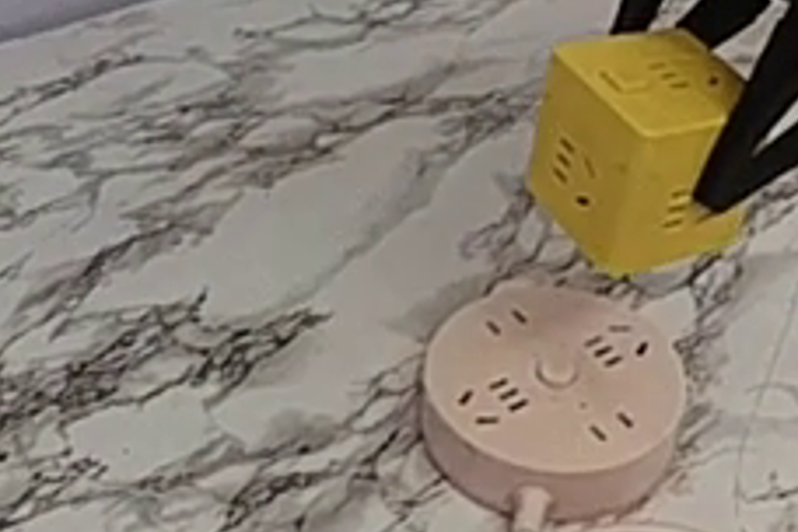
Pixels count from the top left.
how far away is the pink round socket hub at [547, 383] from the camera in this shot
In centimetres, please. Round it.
44

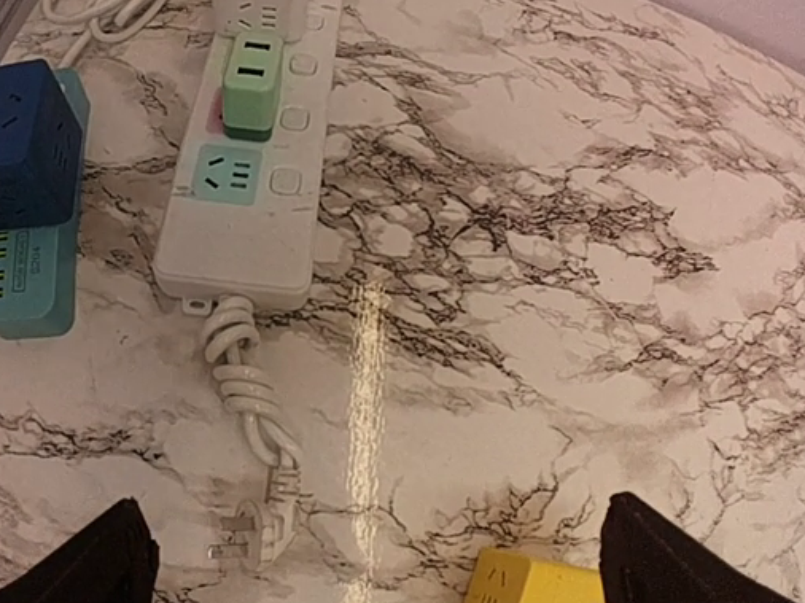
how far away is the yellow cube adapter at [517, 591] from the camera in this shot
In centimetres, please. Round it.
19

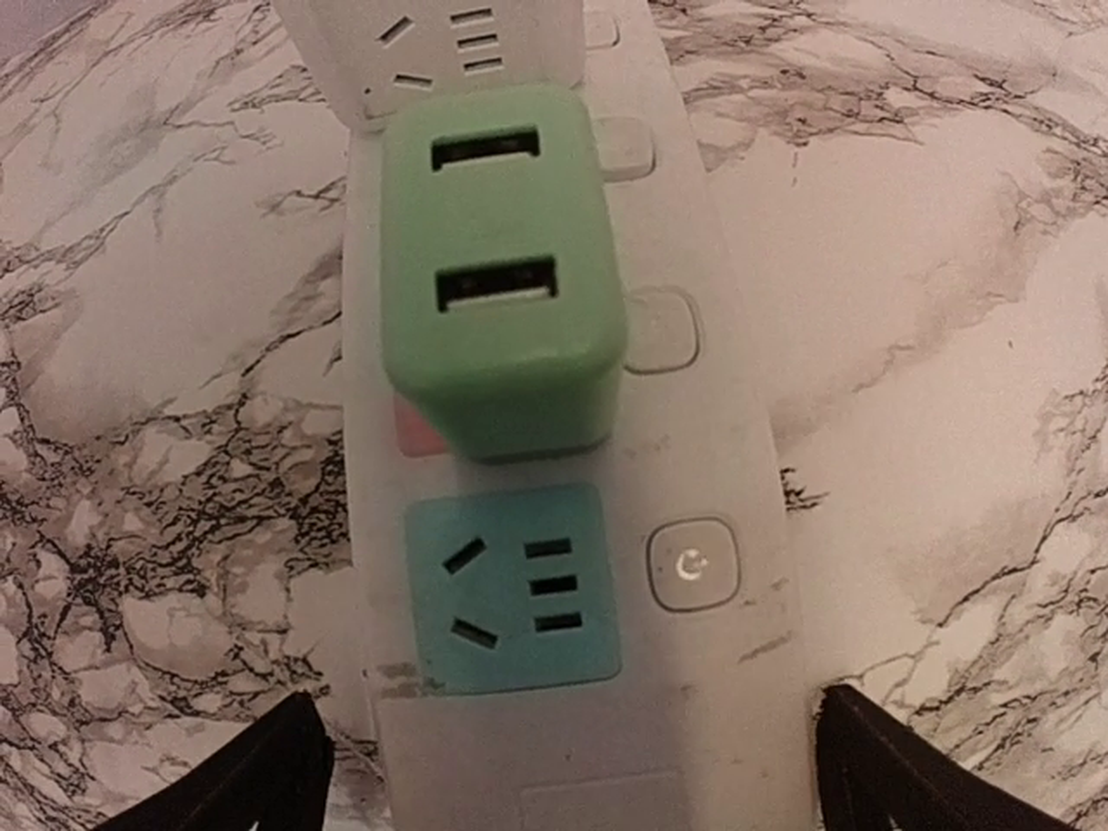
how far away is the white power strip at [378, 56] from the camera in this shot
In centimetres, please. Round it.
9

